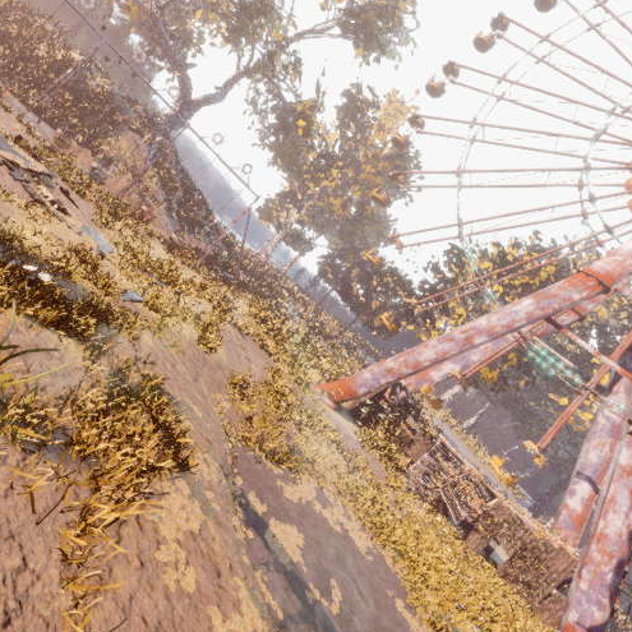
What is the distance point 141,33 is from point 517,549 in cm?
6588

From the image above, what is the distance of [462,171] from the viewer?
30.3m

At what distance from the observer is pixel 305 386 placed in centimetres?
2112

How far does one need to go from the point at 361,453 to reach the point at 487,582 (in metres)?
7.84

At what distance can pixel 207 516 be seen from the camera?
281 inches

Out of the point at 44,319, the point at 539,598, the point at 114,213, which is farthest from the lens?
the point at 539,598

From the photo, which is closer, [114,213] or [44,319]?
[44,319]

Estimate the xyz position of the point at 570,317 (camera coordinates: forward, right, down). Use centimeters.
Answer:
(2890, 1681, -9)

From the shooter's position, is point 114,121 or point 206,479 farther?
point 114,121

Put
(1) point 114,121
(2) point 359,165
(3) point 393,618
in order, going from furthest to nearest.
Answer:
(2) point 359,165, (1) point 114,121, (3) point 393,618

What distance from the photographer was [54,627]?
3957 mm

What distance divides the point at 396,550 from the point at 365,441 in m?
7.33

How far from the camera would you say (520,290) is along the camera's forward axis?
124ft

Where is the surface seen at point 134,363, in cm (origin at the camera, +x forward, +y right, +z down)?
(838, -382, 96)

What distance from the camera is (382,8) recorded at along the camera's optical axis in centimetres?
3776

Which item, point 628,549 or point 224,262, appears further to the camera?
point 224,262

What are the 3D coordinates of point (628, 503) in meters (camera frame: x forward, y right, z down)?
(20.13, 13.71, 8.16)

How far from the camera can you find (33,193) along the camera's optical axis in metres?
12.3

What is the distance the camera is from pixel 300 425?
15.9m

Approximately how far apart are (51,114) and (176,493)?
27.3 m

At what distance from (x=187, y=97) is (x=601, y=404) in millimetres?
39698

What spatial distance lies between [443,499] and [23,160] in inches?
1027

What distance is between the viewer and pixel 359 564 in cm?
1213
